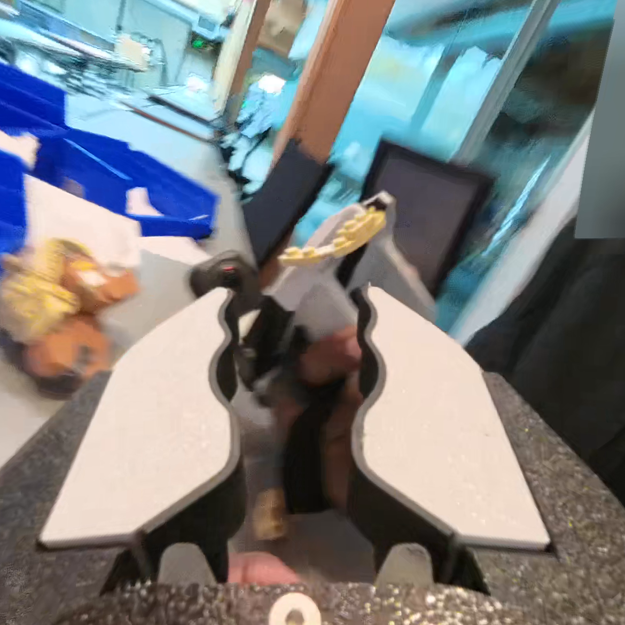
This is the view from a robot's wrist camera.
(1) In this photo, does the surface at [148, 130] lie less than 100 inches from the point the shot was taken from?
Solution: Yes
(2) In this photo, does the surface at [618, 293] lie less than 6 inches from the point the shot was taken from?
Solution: No
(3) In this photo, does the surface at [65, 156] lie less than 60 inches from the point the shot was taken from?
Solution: Yes
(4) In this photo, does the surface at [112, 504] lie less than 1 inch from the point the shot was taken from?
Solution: No
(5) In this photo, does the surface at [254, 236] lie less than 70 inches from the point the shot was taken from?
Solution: Yes
